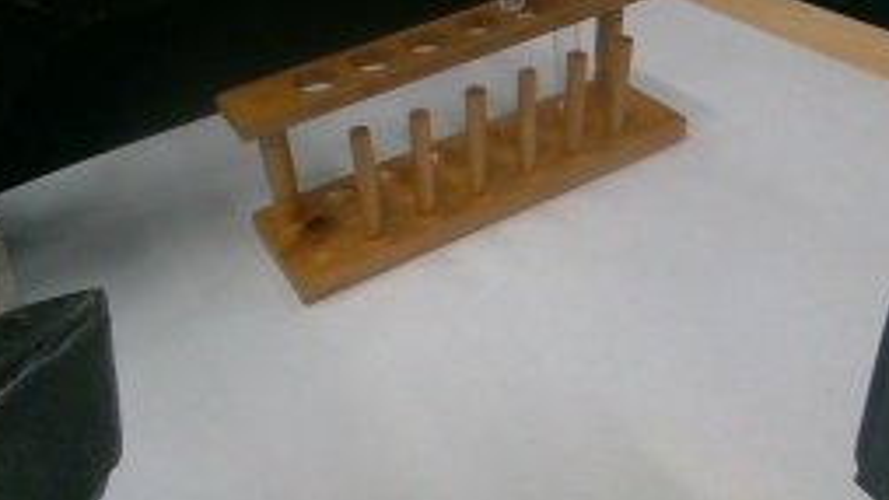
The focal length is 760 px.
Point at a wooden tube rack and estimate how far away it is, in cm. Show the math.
Position in the image: (351, 229)
Edge pixels: (274, 194), (628, 70)
Size in the image = √((628 - 274)² + (194 - 70)²) = 375 px
Real size ≈ 19.8 cm
Distance = focal length × real size / size in the image = 760 × 19.8 / 375 = 40.1 cm
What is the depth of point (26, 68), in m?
0.35
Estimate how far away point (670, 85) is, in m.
0.48
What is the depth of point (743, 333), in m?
0.32
